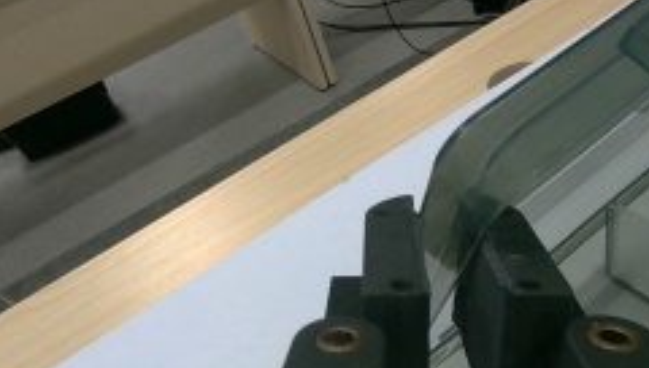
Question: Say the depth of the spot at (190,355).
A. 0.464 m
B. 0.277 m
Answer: B

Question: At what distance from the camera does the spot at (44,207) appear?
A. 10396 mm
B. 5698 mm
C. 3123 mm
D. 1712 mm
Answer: D

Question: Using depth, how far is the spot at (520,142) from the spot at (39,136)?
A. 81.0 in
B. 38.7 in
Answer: A

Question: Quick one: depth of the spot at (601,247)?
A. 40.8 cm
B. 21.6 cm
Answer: B

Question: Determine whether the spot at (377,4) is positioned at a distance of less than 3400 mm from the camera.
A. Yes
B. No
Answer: A

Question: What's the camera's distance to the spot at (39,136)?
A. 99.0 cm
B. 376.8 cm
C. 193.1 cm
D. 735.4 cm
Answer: C

